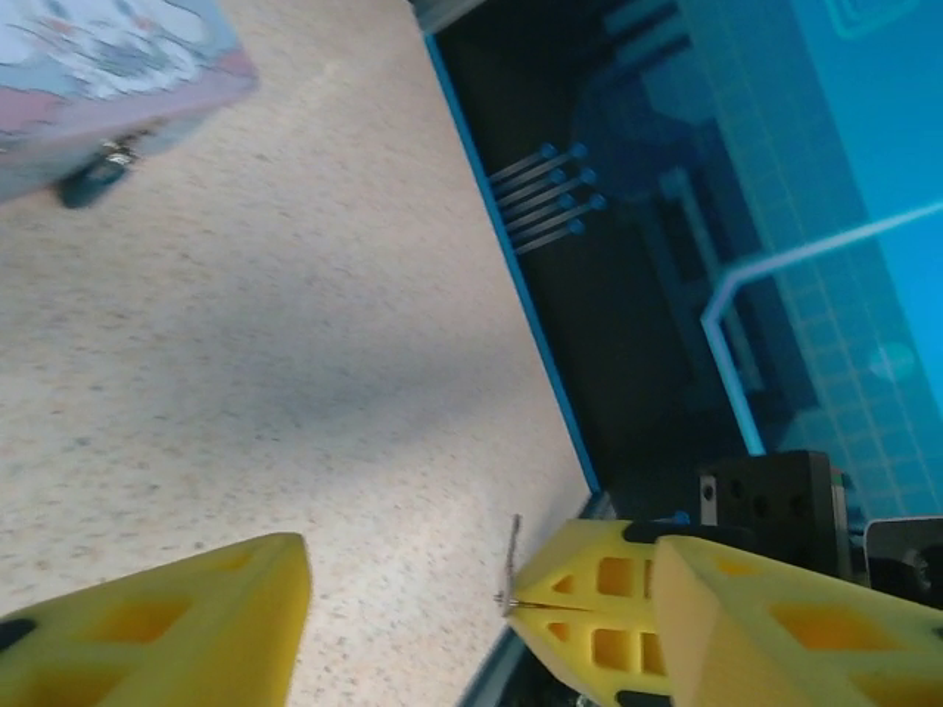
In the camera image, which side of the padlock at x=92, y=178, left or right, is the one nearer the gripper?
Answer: Right.
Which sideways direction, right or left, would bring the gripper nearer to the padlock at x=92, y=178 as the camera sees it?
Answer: Left.
